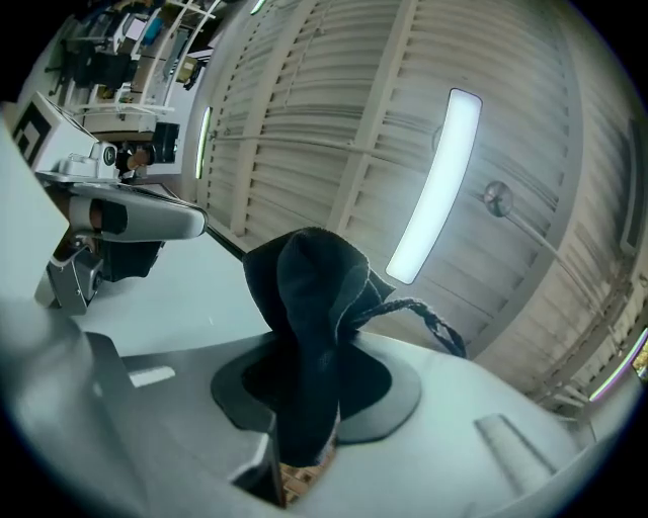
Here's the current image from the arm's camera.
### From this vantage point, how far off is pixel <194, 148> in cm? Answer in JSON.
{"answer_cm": 198.5}

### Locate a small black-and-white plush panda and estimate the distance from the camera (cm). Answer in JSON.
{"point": null, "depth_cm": null}

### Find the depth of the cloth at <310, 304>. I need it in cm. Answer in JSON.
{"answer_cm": 8.6}

